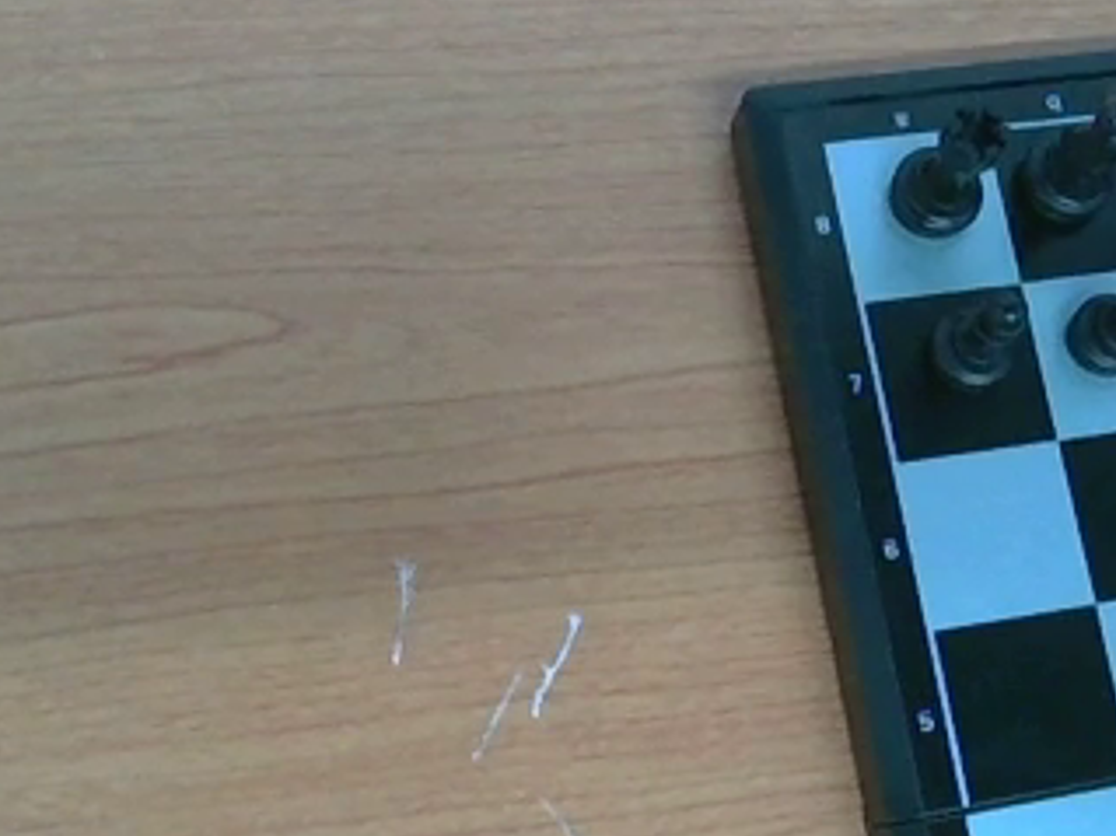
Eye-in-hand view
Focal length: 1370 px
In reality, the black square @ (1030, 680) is 1.2 inches wide.
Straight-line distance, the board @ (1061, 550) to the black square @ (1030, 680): 1.0 inches.
